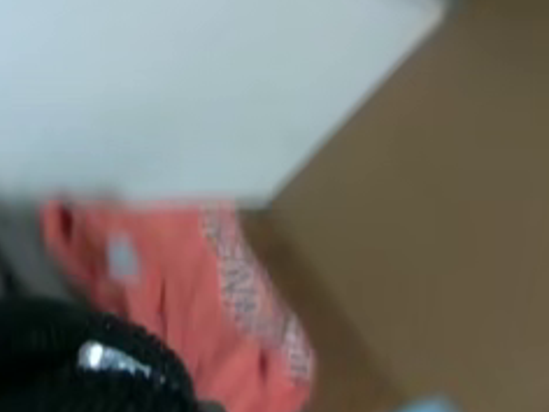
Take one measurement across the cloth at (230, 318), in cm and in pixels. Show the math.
Actual size ≈ 22.8 cm
Edges: (102, 202), (309, 389)
Size in the image = √((309 − 102)² + (389 − 202)²) = 279 px
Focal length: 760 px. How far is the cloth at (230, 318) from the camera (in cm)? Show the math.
Distance = focal length × actual size / size in the image = 760 × 22.8 / 279 = 62.1 cm
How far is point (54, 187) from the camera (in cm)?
75.0
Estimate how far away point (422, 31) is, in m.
0.914
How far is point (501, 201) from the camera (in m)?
0.850
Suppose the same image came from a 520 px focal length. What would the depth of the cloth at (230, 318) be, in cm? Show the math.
Distance = focal length × actual size / size in the image = 520 × 22.8 / 279 = 42.5 cm
